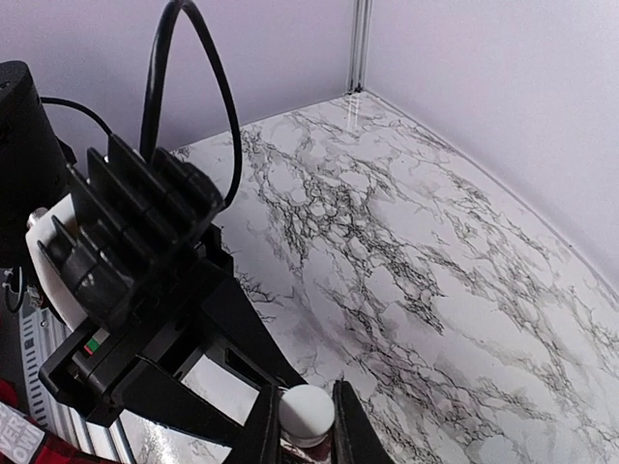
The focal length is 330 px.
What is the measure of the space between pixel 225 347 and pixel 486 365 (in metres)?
0.356

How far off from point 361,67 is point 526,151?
48.0cm

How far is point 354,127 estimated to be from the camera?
67.0 cm

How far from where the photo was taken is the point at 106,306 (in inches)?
1.84

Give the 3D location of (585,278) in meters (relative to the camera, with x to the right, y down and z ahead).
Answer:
(0.476, 0.083, 0.413)

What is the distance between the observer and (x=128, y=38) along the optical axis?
476mm

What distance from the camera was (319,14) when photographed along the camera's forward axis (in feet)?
2.152

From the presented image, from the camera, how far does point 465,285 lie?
41.8cm

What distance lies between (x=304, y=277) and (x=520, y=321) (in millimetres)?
307

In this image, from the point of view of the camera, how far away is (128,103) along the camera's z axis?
55.8 cm

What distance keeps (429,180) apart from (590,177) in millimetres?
296

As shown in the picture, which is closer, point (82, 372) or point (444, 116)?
point (82, 372)

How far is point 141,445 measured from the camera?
11.00 inches

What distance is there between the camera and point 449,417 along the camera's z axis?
0.304m

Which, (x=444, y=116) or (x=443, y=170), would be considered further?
(x=444, y=116)

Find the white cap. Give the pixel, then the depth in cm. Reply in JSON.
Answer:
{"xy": [308, 410], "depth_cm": 7.8}

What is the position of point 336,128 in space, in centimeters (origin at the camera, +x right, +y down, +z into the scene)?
(7.2, -20.9, 66.6)

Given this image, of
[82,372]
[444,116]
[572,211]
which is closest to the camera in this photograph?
[82,372]
